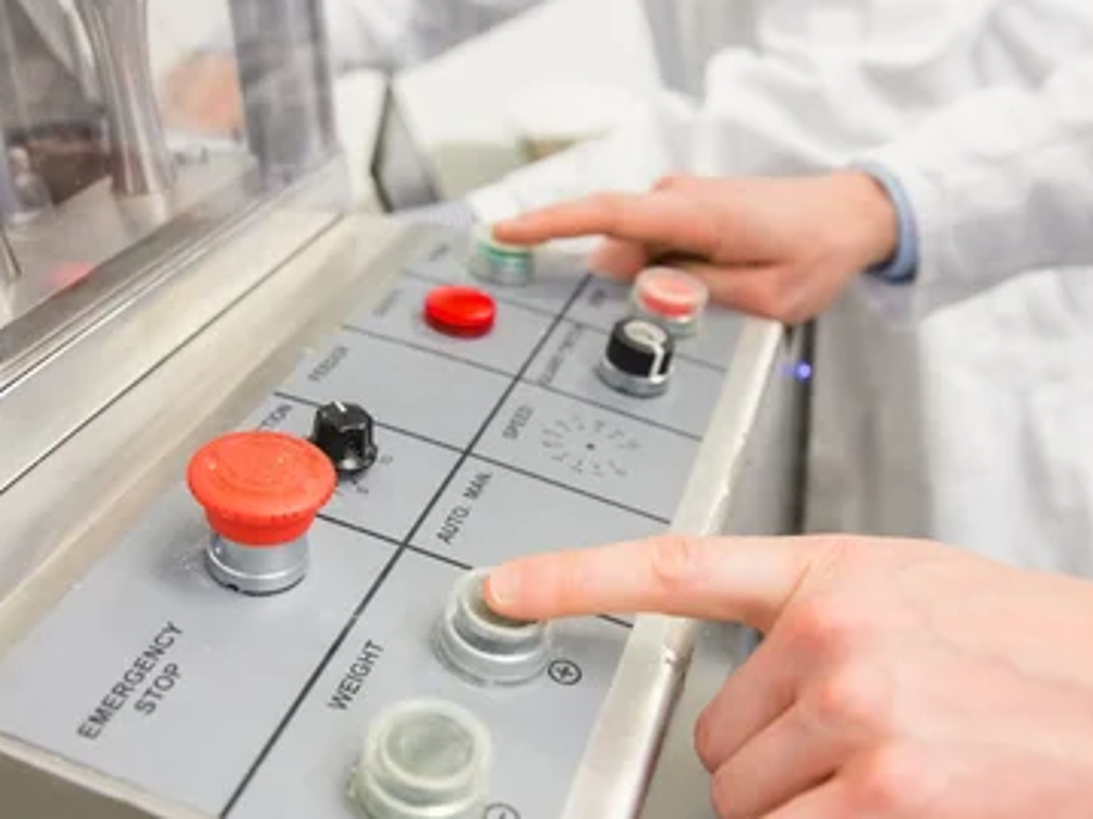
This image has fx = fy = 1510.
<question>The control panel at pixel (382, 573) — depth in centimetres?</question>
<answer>42.6 centimeters</answer>
